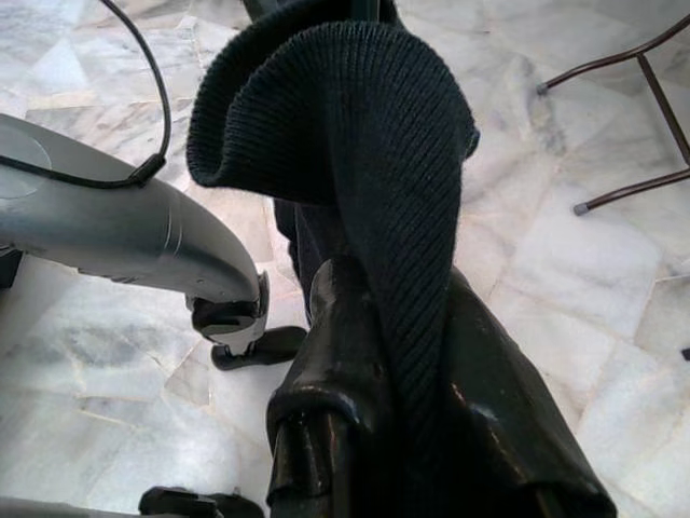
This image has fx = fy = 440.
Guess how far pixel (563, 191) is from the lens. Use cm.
Estimated at 105.3 centimetres.
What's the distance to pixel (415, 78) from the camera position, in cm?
It's roughly 6.2 centimetres from the lens.
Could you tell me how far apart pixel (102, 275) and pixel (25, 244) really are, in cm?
Looks like 6.9 centimetres.
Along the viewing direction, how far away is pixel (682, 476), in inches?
I'd say 30.8 inches.
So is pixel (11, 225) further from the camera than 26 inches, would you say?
nope
